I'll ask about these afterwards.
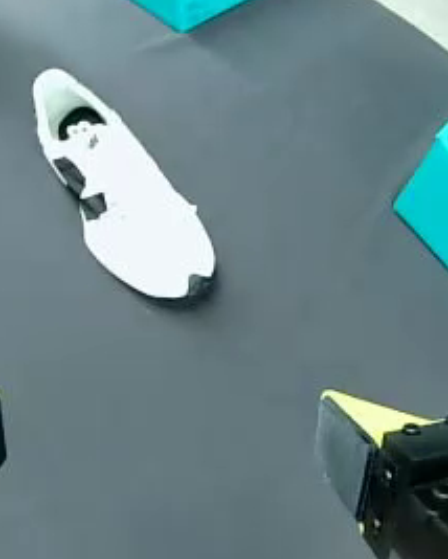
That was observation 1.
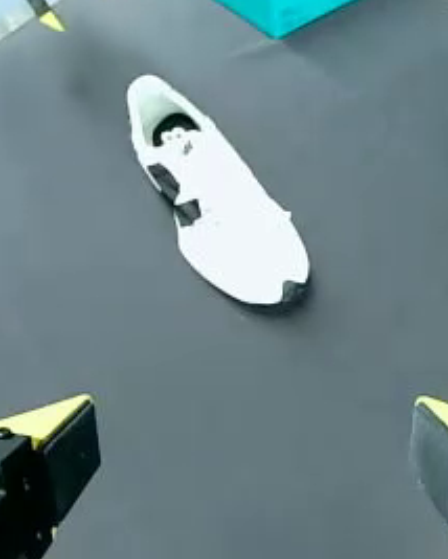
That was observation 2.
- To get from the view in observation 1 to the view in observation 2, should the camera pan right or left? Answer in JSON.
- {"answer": "left"}
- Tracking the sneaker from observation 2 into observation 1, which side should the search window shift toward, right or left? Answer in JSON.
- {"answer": "left"}
